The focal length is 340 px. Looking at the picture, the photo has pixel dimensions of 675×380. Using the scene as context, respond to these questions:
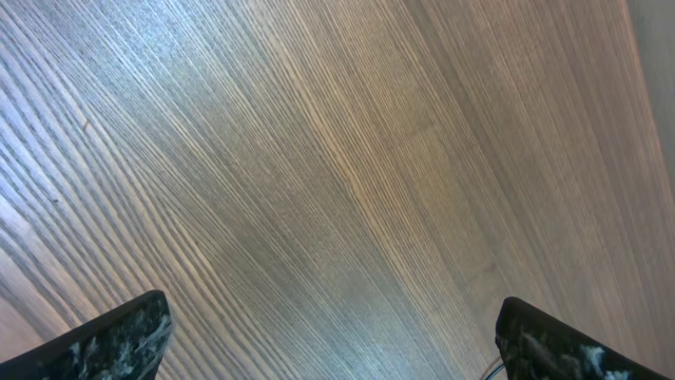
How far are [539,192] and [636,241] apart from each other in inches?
7.55

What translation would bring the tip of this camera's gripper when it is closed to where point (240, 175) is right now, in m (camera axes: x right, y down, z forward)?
(-0.072, -0.045, 0.163)

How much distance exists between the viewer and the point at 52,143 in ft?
0.709

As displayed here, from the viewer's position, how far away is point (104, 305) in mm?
238

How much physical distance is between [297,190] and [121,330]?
0.204m

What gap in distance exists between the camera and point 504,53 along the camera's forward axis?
32.8 centimetres

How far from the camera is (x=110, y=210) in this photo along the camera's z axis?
0.760 feet

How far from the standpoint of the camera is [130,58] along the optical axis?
0.225 metres

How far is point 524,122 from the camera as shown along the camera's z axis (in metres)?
0.347

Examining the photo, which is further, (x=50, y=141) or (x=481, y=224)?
(x=481, y=224)

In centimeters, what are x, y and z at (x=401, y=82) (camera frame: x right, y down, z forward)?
(5.4, -9.3, 29.4)

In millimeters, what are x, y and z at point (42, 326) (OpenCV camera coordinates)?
(-198, 91, 227)

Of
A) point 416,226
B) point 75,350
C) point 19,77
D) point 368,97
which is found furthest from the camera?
point 416,226

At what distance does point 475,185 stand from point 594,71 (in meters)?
0.198

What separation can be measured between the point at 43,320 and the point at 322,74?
0.260m

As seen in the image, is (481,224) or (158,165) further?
(481,224)

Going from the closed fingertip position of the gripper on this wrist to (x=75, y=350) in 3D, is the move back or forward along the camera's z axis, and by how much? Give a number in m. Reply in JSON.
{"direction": "back", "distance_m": 0.033}

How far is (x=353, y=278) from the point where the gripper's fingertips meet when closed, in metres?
0.211

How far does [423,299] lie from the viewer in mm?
331

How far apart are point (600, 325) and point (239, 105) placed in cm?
50.4

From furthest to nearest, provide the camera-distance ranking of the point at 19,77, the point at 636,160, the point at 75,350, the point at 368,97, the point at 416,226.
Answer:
the point at 636,160
the point at 416,226
the point at 368,97
the point at 19,77
the point at 75,350

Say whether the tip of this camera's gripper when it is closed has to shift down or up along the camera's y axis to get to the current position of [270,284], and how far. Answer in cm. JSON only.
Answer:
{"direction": "down", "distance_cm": 4.2}

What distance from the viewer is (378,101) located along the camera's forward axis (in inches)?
11.38

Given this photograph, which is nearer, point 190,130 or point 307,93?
point 190,130

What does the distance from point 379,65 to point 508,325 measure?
240 mm

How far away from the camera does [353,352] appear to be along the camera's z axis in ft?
1.021

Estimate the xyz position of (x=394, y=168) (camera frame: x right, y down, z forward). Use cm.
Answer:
(5.0, -2.0, 30.2)
